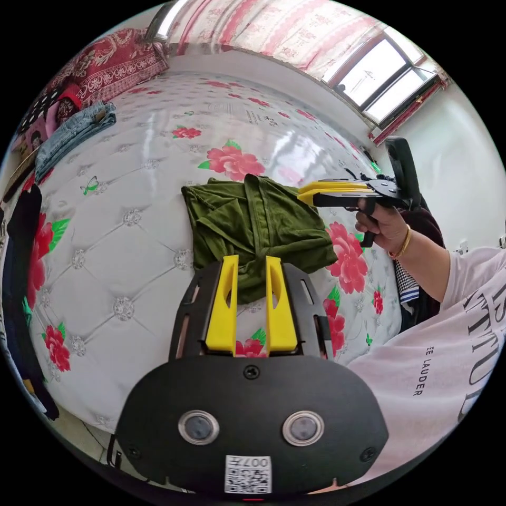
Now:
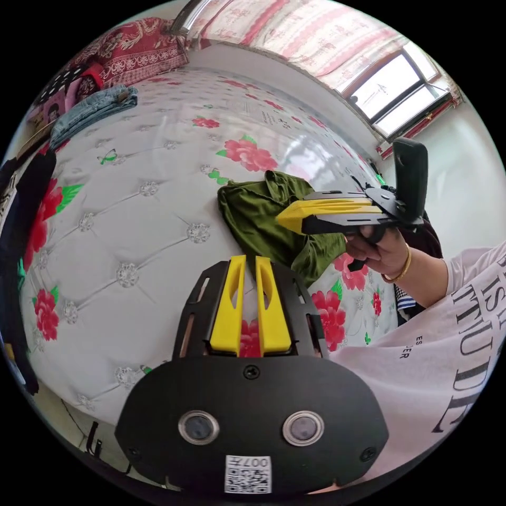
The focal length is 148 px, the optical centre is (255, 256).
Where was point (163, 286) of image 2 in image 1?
[157, 316]
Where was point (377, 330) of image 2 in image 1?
[379, 329]
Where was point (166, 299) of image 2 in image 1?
[162, 328]
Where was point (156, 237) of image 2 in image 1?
[145, 268]
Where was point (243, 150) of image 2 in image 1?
[227, 158]
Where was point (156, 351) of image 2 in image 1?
hidden
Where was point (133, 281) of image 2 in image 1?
[129, 314]
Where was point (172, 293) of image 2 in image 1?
[167, 323]
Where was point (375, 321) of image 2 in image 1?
[376, 321]
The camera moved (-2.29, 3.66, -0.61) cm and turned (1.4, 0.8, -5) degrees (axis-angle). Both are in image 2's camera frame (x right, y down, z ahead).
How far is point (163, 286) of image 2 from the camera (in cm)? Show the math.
Same point in image 1: (157, 316)
Lens distortion: too large to triangulate
Depth ≈ 17.5 cm
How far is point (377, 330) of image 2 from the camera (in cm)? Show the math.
Same point in image 1: (379, 329)
Lens distortion: too large to triangulate
Depth ≈ 34.2 cm
